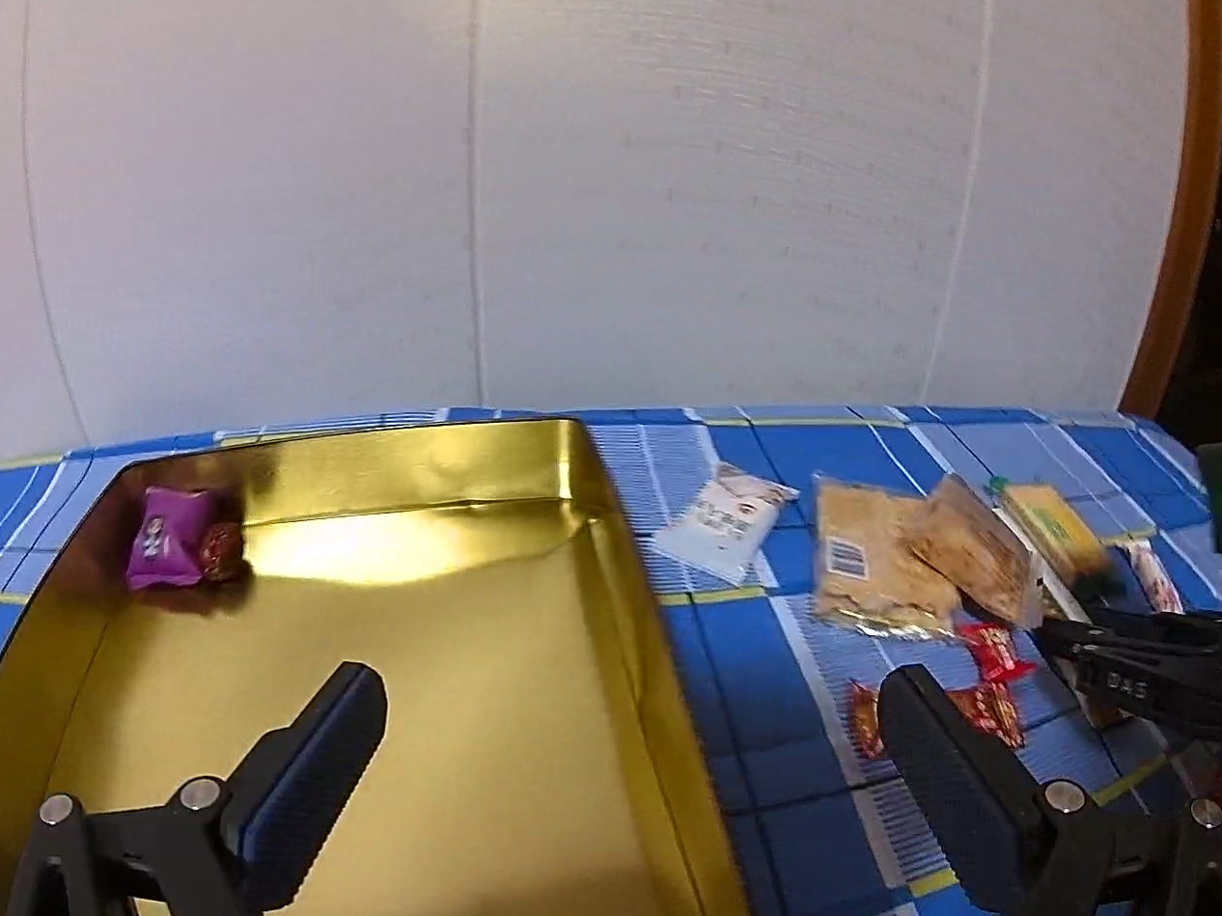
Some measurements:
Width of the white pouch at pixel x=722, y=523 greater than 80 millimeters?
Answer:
No
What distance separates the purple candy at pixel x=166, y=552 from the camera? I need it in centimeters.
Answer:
22.9 centimeters
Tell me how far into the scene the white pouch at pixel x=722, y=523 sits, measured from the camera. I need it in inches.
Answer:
11.8 inches
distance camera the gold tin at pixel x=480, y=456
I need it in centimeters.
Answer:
30.3 centimeters
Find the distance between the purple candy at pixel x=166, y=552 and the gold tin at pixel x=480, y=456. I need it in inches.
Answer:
7.0 inches
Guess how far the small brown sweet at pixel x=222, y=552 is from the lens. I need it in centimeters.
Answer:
24.6 centimeters
